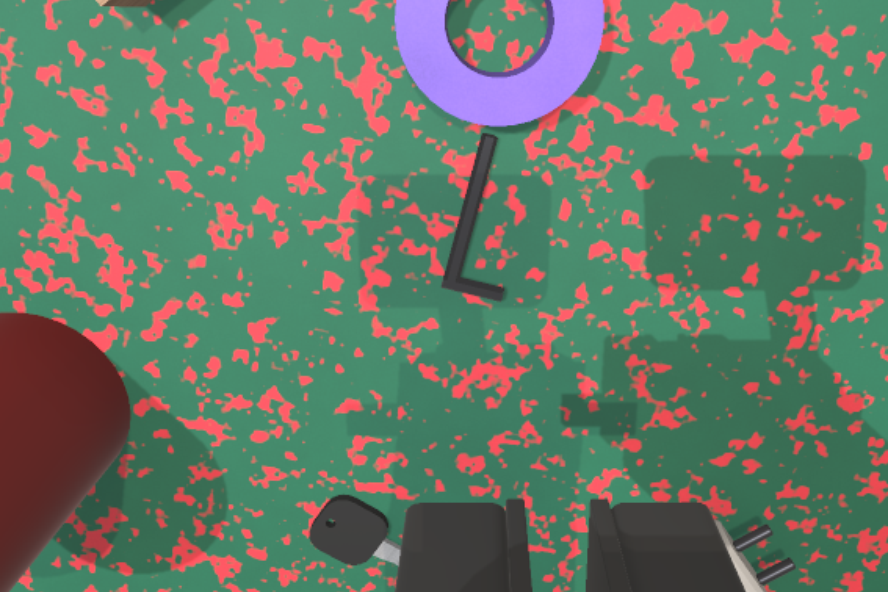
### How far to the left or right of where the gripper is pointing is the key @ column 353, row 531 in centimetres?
About 6.0 cm left.

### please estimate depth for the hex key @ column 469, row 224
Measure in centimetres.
Roughly 23.9 cm from the viewpoint.

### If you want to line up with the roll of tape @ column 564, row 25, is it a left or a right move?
Hmm, right.

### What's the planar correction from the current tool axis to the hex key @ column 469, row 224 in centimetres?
Move 1.4 cm left and 0.0 cm up.

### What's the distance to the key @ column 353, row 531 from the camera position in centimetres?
Maybe 27.7 cm.

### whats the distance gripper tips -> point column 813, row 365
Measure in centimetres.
My estimate: 19.7 cm.

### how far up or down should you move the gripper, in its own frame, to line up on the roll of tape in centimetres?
About 6.6 cm up.

